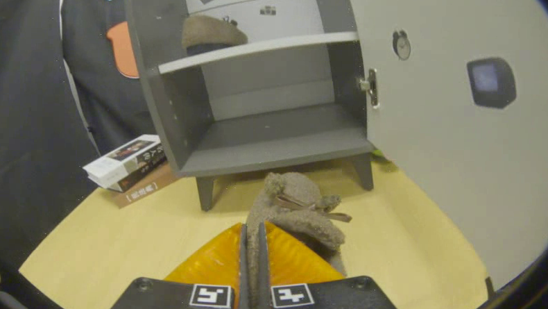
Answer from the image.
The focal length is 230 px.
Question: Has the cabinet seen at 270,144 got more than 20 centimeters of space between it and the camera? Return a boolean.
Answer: true

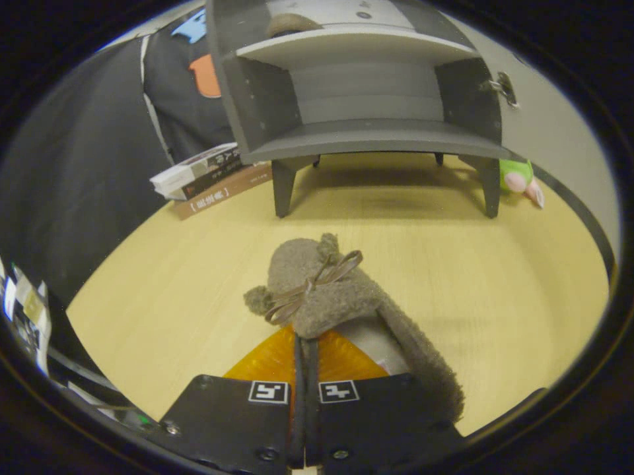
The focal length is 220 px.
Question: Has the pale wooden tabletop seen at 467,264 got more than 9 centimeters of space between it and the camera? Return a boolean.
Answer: true

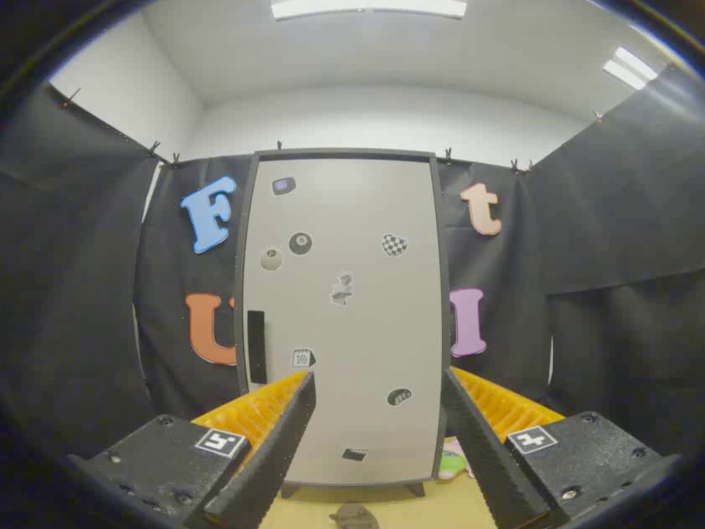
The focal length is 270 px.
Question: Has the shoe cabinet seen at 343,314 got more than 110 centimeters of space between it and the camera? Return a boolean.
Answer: false

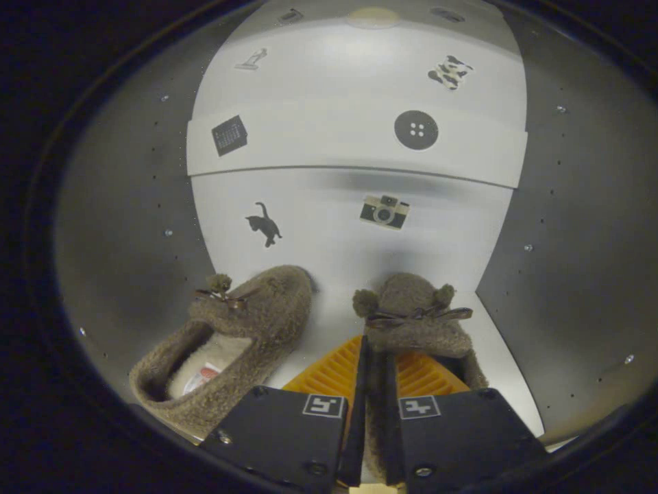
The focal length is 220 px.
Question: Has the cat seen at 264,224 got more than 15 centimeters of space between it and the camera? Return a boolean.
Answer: true

